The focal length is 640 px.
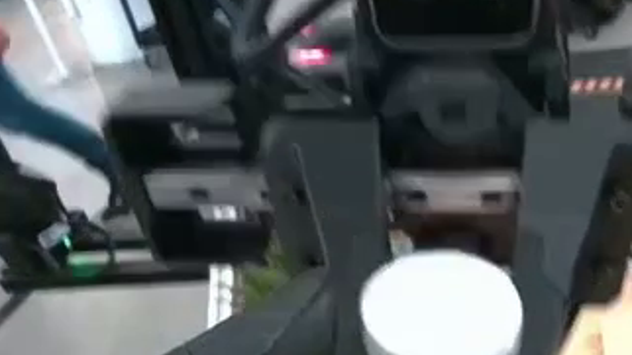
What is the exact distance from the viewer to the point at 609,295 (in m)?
0.156

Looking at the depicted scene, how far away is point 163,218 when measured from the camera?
0.195 metres

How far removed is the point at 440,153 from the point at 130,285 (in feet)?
1.726

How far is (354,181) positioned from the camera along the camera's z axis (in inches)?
5.70

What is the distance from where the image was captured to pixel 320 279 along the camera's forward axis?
0.101 meters

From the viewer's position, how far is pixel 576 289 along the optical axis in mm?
127

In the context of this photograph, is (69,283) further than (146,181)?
Yes

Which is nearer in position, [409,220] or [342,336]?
[342,336]

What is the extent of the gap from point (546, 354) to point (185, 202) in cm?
11.3

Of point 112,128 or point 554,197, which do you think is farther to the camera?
point 112,128

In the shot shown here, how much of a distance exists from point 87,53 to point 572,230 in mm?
4702

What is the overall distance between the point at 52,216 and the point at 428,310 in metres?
0.616

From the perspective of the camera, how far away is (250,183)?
183mm

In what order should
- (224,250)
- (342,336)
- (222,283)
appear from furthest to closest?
(222,283) → (224,250) → (342,336)

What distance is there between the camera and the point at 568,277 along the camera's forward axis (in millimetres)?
123

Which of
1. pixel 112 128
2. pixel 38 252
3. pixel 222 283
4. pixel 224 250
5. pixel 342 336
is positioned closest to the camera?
pixel 342 336

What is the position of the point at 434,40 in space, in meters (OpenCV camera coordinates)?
(0.031, -0.036, 0.163)

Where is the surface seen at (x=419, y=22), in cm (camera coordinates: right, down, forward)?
(2.7, -4.0, 16.1)

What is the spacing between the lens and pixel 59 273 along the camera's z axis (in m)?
0.651

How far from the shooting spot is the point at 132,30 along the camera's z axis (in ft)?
14.128

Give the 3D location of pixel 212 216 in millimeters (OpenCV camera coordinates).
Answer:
(-29, 12, 198)

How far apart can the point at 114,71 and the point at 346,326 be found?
172.52 inches

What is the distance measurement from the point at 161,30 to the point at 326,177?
0.373 m
